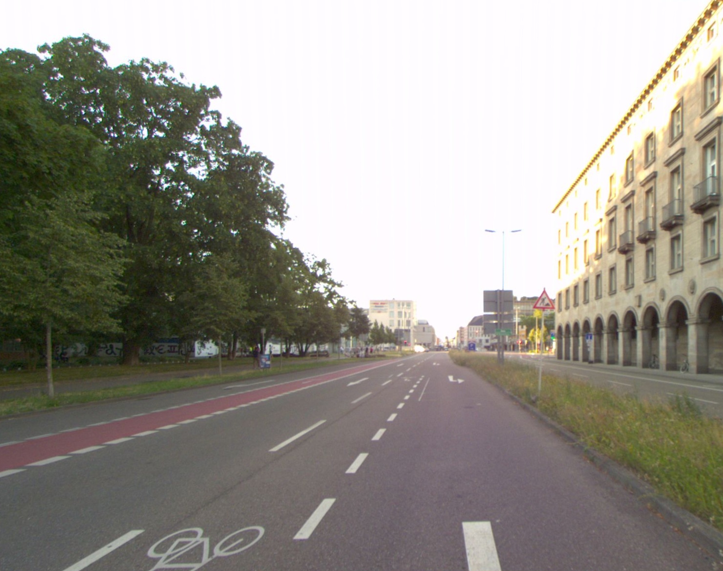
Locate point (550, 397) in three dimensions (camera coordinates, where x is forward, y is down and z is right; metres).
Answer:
(9.44, 2.55, 4.37)

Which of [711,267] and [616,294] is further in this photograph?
[616,294]

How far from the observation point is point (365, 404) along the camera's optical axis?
13.2m

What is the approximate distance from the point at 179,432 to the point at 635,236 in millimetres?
34183

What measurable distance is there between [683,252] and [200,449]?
2853cm

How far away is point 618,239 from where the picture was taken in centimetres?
3560

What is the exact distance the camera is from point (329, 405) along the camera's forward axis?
13222mm

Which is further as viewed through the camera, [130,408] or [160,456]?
[130,408]

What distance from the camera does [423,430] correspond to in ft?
28.1

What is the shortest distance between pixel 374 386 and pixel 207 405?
676cm

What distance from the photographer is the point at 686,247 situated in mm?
24625

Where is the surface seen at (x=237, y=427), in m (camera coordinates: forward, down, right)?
(10.05, 3.15, -2.62)

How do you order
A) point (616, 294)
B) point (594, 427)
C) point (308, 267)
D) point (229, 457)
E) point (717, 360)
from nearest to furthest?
point (594, 427)
point (229, 457)
point (717, 360)
point (616, 294)
point (308, 267)

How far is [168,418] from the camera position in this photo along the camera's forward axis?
39.9 ft

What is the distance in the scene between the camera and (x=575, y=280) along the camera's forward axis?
4765cm

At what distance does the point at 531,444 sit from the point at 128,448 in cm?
706

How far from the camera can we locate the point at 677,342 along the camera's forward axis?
85.2 feet

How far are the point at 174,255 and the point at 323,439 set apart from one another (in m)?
20.8

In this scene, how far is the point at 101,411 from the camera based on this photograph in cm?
1445

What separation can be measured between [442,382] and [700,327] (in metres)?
16.3

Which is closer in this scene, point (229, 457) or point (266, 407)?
point (229, 457)

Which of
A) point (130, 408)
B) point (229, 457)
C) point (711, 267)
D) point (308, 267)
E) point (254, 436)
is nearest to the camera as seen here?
point (229, 457)

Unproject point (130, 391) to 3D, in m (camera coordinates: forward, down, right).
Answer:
(19.68, 4.47, -9.15)
